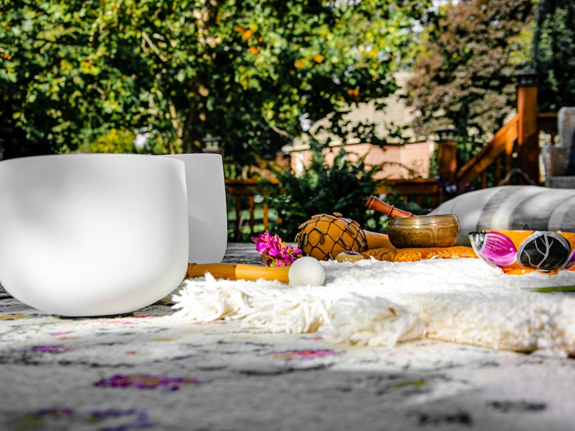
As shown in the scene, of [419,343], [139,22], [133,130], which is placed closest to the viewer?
[419,343]

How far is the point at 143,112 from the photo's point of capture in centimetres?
559

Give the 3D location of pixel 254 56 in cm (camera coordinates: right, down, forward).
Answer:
(-28, -135, 483)

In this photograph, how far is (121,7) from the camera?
4757 millimetres

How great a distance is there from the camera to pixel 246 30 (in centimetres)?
501

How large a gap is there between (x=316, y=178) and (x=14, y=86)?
284cm

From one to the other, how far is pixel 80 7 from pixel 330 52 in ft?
6.88

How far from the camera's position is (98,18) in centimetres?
466

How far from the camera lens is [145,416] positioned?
0.62 metres

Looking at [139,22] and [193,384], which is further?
[139,22]

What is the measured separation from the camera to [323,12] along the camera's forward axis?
491cm

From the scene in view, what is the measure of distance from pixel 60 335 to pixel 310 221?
129cm

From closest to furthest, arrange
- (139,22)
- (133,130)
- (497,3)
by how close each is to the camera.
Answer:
(139,22) < (133,130) < (497,3)

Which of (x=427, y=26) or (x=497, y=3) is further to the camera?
(x=497, y=3)

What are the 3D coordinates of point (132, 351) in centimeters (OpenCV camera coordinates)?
(-25, 22, 92)

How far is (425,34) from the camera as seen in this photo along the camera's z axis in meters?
14.2

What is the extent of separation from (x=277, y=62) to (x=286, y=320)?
3937mm

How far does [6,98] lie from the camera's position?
17.2ft

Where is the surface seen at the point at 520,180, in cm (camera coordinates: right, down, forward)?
(201, -30, 489)

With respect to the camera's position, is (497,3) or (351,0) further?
(497,3)

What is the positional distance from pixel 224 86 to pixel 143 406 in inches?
197

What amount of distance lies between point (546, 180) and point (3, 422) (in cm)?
456

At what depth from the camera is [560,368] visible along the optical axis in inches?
30.2
